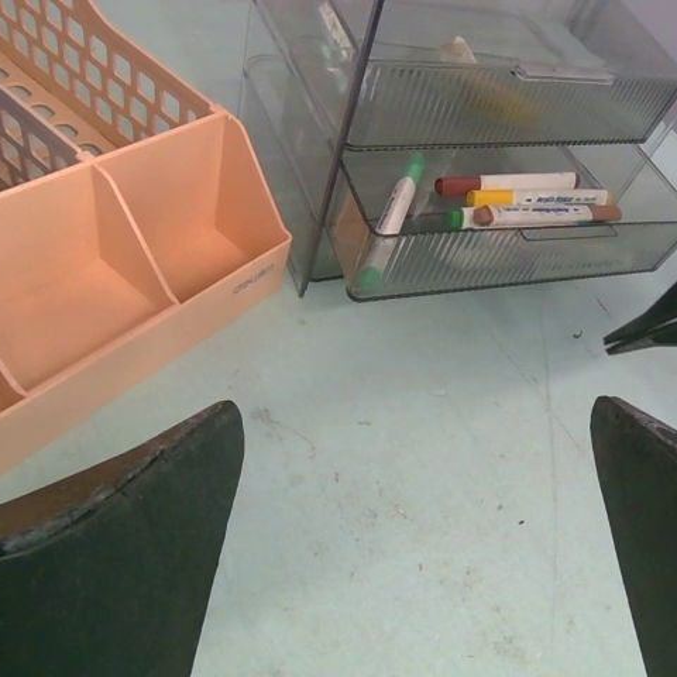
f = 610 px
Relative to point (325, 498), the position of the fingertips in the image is higher.
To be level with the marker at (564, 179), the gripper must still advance 0.27 metres.
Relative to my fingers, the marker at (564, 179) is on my right.
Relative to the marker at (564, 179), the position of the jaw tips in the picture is lower.
